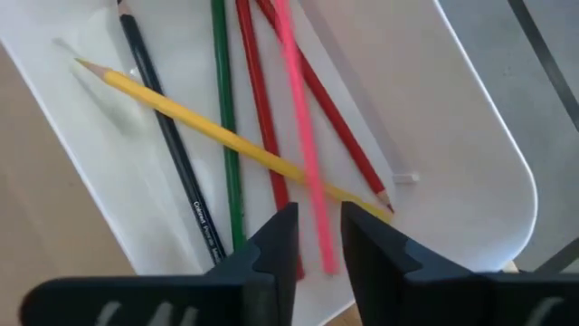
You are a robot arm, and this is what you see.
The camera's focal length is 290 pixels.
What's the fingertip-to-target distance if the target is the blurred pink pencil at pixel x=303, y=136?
Around 6.8 centimetres to the blurred pink pencil at pixel x=303, y=136.
